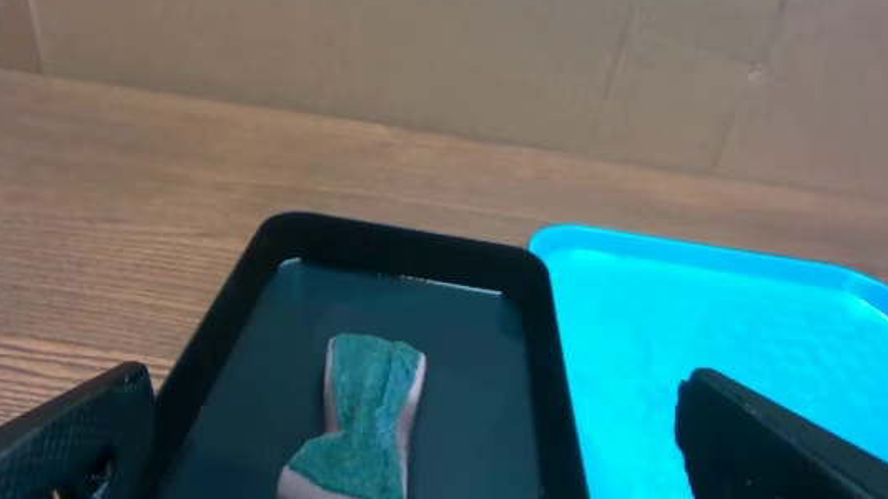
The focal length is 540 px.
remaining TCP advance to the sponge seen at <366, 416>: 11 centimetres
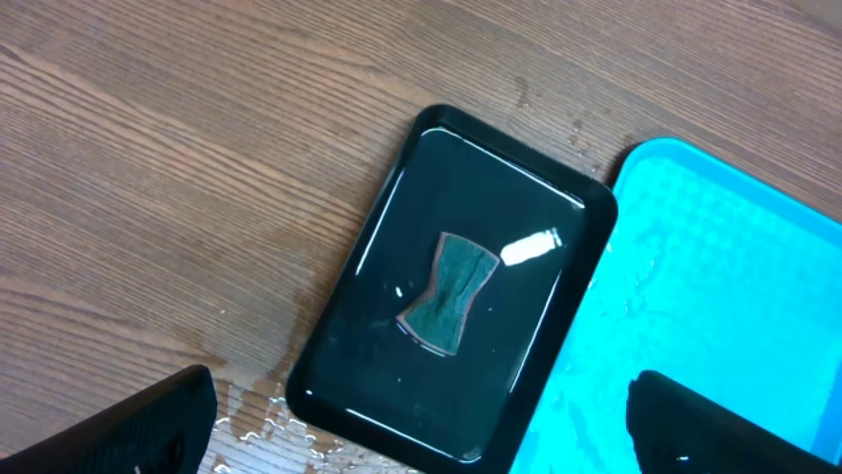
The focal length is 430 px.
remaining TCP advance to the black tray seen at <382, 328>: 22 centimetres
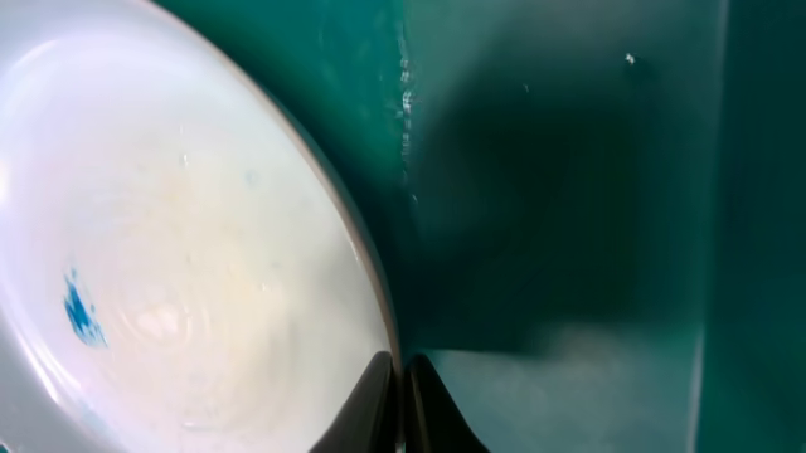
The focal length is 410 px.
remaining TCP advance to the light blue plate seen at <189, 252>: 3 centimetres
